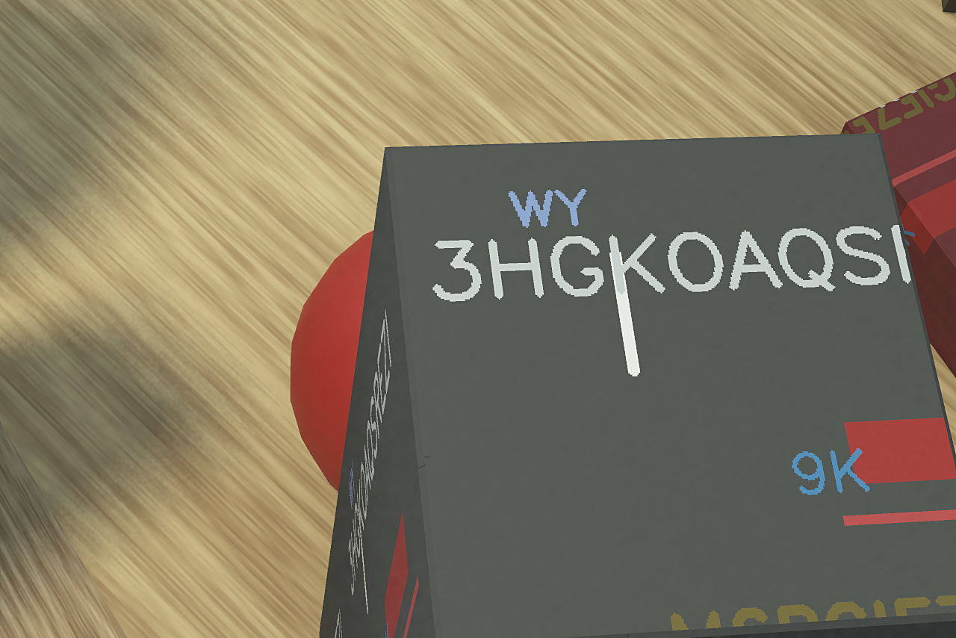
Query: Distance, the point at (154,613) to the point at (190,298)?
[a] 137 millimeters [b] 78 millimeters
Result: [b]
Query: Find the distance between the point at (154,613) and the camera.
[a] 898 millimeters [b] 457 millimeters [c] 641 millimeters [d] 1259 millimeters
Result: [b]
Query: Distance to the point at (302,382) exceeds distance to the point at (405,523) by how much?
[a] 666 millimeters [b] 155 millimeters [c] 321 millimeters [d] 75 millimeters
Result: [b]
Query: Which of these is closer to the viewer: the point at (610,217) or the point at (181,116)?
[a] the point at (610,217) [b] the point at (181,116)
Result: [a]
Query: What distance is there between the point at (610,217) and the point at (181,116)?
[a] 249 millimeters [b] 122 millimeters [c] 174 millimeters [d] 86 millimeters
Result: [a]
Query: Tell me how far it is between the point at (7,383) and the point at (405,523).
[a] 353 millimeters [b] 217 millimeters
Result: [b]
Query: What depth does the camera see the point at (190,298) at?
[a] 273 millimeters [b] 495 millimeters [c] 900 millimeters [d] 1634 millimeters
Result: [b]
Query: Tell me the distance from the viewpoint to the point at (7,383).
[a] 480 millimeters [b] 301 millimeters
Result: [a]
